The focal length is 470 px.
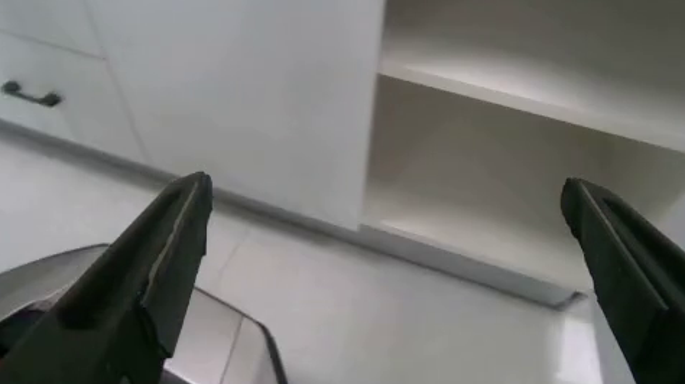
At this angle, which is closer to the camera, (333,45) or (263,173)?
(333,45)

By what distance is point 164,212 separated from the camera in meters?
0.108

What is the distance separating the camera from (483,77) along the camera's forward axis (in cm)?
56.0

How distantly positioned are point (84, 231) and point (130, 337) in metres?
0.939

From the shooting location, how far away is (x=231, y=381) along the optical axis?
1.642 ft

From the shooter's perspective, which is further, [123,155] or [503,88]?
[123,155]

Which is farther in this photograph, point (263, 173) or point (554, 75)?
point (263, 173)

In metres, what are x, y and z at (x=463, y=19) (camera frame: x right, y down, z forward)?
(0.162, -0.231, 0.634)

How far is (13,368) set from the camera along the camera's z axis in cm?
6.9

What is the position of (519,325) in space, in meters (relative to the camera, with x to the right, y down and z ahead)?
(0.292, 0.220, 0.768)

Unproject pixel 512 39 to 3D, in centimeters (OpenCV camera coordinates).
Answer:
(22.0, -19.7, 60.8)

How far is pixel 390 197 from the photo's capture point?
0.794 metres

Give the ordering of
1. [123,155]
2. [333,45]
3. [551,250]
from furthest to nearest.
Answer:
[123,155], [551,250], [333,45]

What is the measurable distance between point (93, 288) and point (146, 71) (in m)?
0.679

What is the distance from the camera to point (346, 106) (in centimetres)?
60.4

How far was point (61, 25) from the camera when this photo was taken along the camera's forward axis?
687 millimetres

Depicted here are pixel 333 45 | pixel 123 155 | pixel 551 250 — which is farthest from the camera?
pixel 123 155

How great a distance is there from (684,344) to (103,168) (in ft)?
3.521

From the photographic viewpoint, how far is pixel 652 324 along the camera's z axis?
0.278ft

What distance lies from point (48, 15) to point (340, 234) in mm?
559

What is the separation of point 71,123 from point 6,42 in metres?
0.162

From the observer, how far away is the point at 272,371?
1.696 ft

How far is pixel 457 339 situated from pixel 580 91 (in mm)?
423
